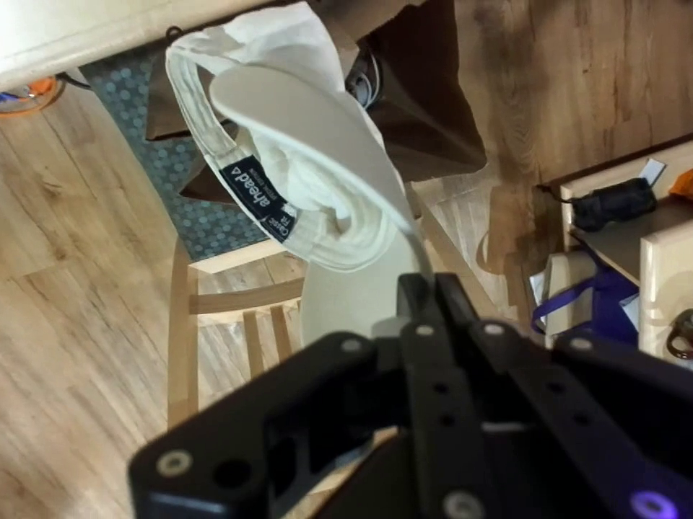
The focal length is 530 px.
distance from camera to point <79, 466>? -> ~170.1 cm
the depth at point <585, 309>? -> ~152.1 cm
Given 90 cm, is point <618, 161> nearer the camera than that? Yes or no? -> no
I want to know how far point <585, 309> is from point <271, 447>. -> ~159.0 cm
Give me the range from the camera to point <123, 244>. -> ~137.0 cm
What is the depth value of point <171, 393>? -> ~72.5 cm
